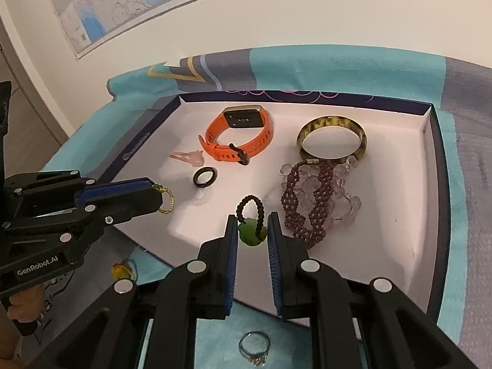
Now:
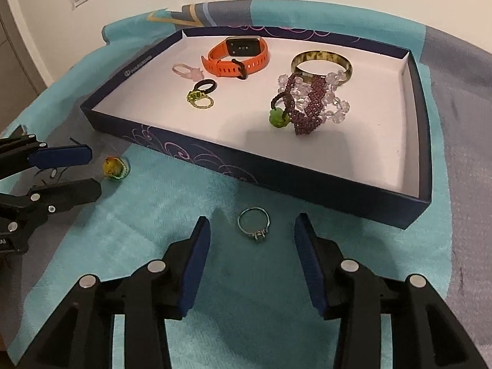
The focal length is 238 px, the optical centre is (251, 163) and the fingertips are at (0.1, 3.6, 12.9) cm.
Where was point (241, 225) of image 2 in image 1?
[243, 349]
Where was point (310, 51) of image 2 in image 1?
[318, 118]
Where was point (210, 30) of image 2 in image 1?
[208, 95]
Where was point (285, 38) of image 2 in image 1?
[289, 103]
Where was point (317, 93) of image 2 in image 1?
[323, 189]
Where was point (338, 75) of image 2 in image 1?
[349, 164]
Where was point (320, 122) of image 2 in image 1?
[325, 233]
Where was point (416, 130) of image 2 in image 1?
[437, 219]
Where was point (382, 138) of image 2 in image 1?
[397, 238]
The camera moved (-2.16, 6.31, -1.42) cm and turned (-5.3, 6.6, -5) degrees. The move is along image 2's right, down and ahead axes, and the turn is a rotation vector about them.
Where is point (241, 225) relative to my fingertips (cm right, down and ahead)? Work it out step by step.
Same point in image 1: (243, 349)
Lens distortion: too large to triangulate
Depth by eye ≈ 13.1 cm
Right of the camera = (x - centre x) * depth / focal length = (241 - 251) * 13.1 / 238 = -0.6 cm
Down from the camera = (y - centre y) * depth / focal length = (225 - 163) * 13.1 / 238 = 3.4 cm
From the fingertips = (right, down, depth) - fingertips = (-0.6, 3.4, 13.1) - (0.1, 3.6, 12.9) = (-0.7, -0.2, 0.2) cm
Between the fingers? yes
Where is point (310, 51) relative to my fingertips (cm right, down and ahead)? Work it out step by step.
Same point in image 1: (318, 118)
Lens distortion: too large to triangulate
Depth by eye ≈ 22.9 cm
Right of the camera ≈ 6.4 cm
Down from the camera ≈ -12.0 cm
From the fingertips = (right, down, depth) - fingertips = (6.4, -12.0, 22.9) - (0.1, 3.6, 12.9) = (6.3, -15.6, 10.0) cm
Between the fingers? no
